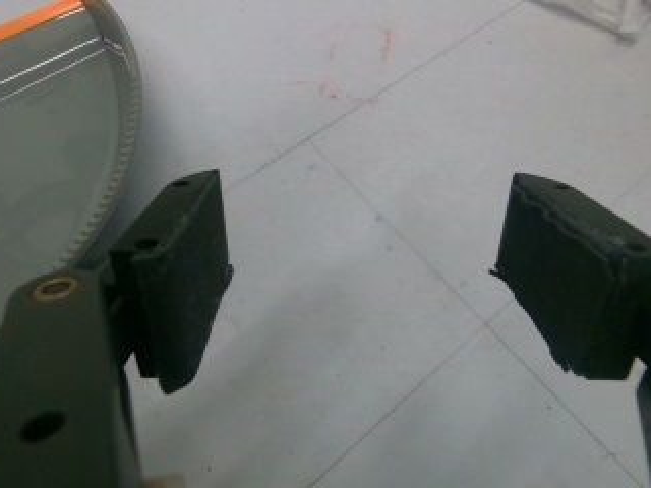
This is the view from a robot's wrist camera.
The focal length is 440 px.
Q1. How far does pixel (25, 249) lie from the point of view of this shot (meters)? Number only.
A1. 0.151

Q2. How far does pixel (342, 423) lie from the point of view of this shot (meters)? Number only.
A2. 0.128

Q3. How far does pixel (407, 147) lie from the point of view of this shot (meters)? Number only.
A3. 0.169

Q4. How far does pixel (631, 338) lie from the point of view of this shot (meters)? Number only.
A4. 0.075

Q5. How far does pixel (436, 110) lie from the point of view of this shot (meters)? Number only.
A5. 0.176

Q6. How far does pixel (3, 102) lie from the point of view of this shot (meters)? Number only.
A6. 0.177

